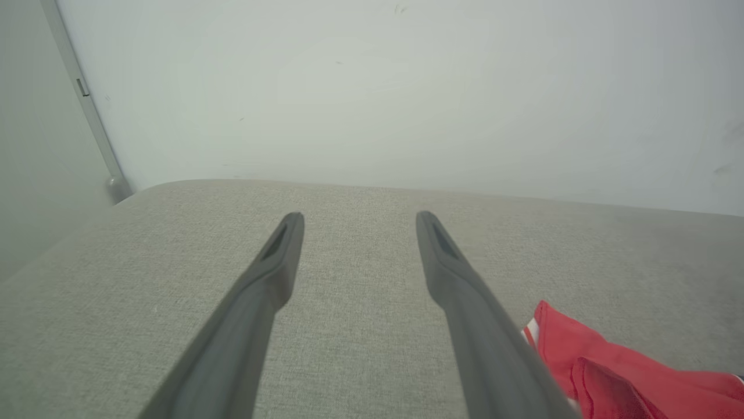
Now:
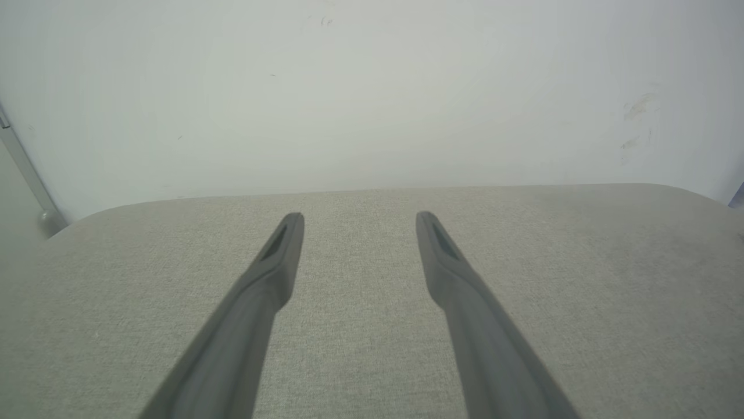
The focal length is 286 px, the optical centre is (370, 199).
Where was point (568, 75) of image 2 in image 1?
[662, 85]
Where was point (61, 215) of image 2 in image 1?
[127, 182]
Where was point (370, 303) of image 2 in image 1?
[435, 318]
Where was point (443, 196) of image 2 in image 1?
[510, 207]
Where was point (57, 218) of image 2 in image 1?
[123, 185]
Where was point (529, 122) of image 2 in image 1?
[609, 133]
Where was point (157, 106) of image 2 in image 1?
[224, 87]
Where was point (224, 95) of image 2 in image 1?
[288, 80]
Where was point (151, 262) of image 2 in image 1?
[211, 241]
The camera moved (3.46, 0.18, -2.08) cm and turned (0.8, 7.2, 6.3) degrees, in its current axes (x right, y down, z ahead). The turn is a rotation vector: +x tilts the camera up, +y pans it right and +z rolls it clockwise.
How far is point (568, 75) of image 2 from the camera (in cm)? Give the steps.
Same point in image 1: (662, 85)
Lens distortion: too large to triangulate
Depth: about 60.8 cm
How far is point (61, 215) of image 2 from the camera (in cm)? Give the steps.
Same point in image 1: (127, 182)
Lens distortion: too large to triangulate
Depth: about 66.8 cm
